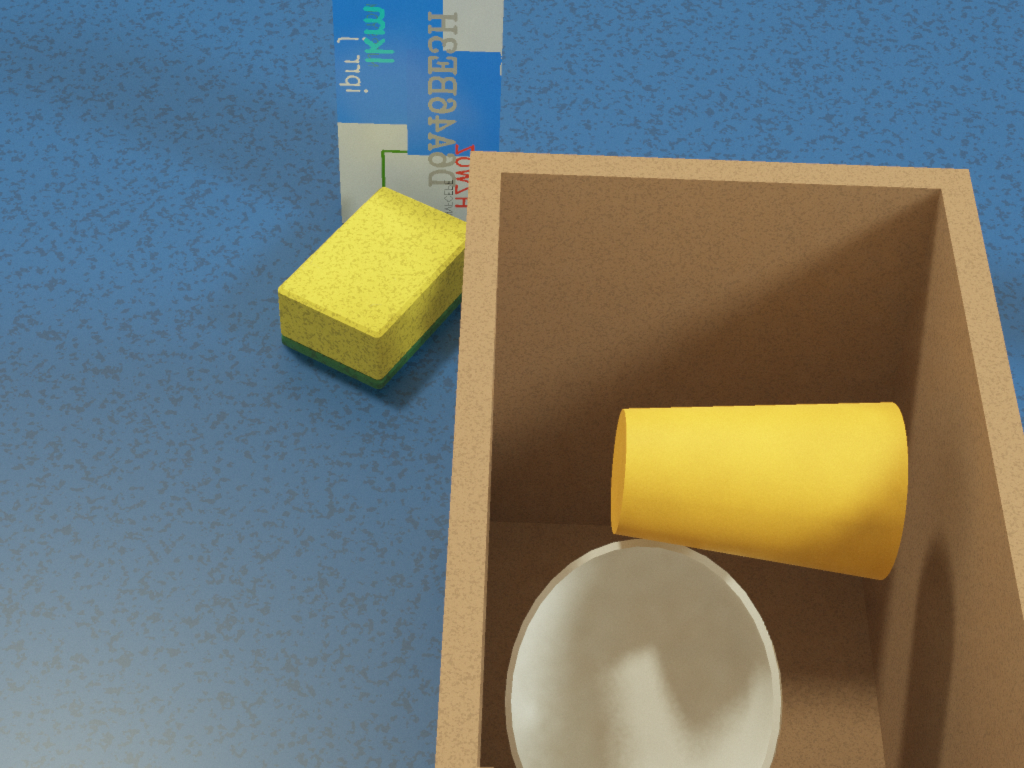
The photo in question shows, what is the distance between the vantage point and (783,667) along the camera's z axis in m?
0.89

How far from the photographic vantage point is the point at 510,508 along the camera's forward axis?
3.079 ft

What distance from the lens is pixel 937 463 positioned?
2.553 feet

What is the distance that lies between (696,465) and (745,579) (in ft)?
0.71

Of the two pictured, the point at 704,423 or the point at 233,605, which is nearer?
the point at 704,423

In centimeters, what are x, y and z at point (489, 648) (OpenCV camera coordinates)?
(-1.0, 11.9, 89.5)

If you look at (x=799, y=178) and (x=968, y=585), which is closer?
(x=968, y=585)

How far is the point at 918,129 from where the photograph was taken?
3.815 feet

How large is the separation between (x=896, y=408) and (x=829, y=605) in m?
0.20

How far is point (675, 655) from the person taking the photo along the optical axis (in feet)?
2.54

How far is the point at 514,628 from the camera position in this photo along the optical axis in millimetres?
903

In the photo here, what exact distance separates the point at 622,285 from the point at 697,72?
396 mm

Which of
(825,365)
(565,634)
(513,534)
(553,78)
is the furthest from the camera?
(553,78)

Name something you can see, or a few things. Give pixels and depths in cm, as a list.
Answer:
- bowl (643, 667): 78.1 cm

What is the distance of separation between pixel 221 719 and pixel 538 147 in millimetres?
418

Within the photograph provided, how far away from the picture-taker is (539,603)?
0.78 m

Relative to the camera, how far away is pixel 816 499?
0.72m

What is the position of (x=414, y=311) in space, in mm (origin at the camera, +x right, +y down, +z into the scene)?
(-49, -37, 1002)
